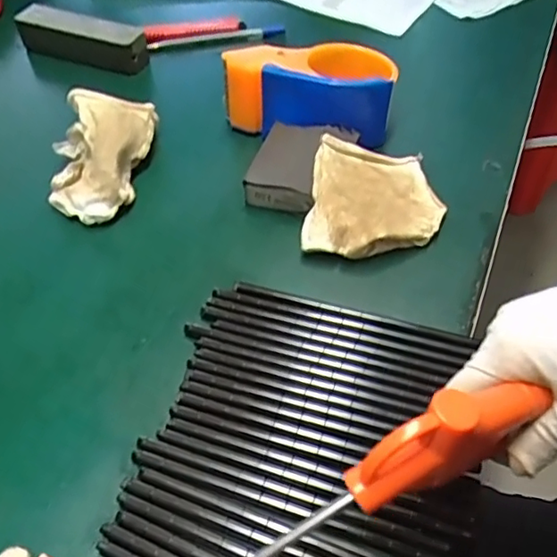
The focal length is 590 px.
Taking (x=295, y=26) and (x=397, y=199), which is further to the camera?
(x=295, y=26)

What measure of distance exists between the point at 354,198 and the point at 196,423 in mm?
196

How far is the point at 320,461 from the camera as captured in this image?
31.2 centimetres

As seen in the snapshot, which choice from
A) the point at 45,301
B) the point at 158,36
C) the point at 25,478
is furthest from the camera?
the point at 158,36

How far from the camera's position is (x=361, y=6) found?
31.47 inches

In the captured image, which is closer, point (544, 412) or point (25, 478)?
point (544, 412)

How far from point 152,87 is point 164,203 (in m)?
0.176

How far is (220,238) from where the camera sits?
44.0 centimetres

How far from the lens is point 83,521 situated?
29.7cm

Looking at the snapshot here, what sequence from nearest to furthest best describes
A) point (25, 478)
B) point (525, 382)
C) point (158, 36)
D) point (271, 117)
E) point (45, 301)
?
1. point (525, 382)
2. point (25, 478)
3. point (45, 301)
4. point (271, 117)
5. point (158, 36)

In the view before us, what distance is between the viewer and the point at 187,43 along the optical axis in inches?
24.42

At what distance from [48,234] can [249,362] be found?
192mm

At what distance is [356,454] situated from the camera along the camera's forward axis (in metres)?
0.312

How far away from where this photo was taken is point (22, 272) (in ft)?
1.385

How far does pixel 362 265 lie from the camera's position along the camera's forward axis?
415 mm

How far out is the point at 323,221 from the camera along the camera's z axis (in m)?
0.410

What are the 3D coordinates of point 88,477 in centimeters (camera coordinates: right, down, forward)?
(-10.0, 10.6, 31.5)

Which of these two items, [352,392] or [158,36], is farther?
[158,36]

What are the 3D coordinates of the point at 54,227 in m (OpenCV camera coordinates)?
(-0.162, -0.036, 0.450)

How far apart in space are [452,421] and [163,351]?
0.667ft

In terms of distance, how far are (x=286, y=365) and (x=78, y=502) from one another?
5.30 inches

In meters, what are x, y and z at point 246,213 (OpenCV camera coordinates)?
(-0.023, -0.048, 0.457)

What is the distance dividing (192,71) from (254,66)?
5.88 inches
